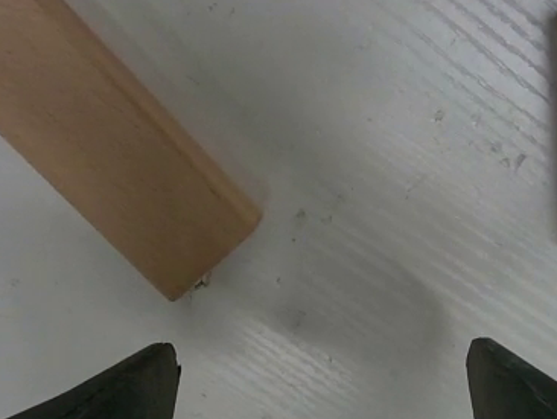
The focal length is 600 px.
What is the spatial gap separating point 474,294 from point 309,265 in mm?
45

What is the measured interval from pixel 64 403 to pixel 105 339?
0.070 metres

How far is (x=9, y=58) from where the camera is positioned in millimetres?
143

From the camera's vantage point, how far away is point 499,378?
0.367ft

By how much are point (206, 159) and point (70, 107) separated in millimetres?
32

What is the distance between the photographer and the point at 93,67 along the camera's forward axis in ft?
0.461

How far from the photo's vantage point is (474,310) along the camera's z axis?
158 mm

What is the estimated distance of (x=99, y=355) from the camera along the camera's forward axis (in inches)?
6.86

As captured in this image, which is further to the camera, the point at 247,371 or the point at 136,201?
the point at 247,371

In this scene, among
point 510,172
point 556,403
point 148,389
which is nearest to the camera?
point 556,403

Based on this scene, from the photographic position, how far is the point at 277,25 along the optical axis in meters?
0.148

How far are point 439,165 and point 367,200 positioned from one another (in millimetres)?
20

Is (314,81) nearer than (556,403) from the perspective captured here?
No

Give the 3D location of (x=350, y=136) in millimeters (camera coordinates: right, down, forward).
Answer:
(18, -18, 151)

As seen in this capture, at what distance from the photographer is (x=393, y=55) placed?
0.146 meters

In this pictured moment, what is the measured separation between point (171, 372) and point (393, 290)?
61mm

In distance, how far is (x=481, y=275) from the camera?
15.5 cm

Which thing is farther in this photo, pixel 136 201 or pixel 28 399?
pixel 28 399

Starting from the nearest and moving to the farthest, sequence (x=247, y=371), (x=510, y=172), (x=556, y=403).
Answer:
1. (x=556, y=403)
2. (x=510, y=172)
3. (x=247, y=371)

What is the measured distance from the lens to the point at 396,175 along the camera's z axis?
0.152m

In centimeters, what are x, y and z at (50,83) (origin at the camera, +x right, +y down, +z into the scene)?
(-5.0, -2.8, 14.3)

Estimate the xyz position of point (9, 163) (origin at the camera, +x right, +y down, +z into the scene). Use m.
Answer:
(-0.068, -0.011, 0.164)

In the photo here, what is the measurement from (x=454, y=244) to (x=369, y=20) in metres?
0.059
